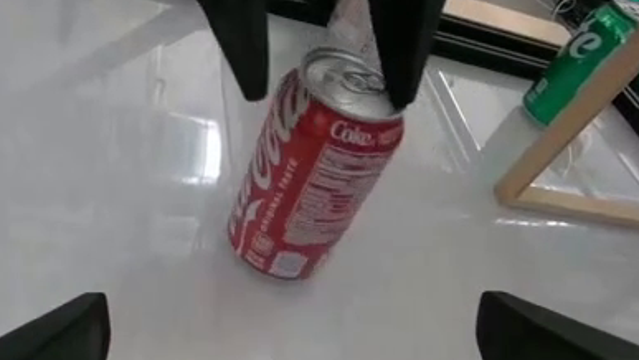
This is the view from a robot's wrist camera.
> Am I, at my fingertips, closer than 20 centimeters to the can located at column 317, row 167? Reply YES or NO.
YES
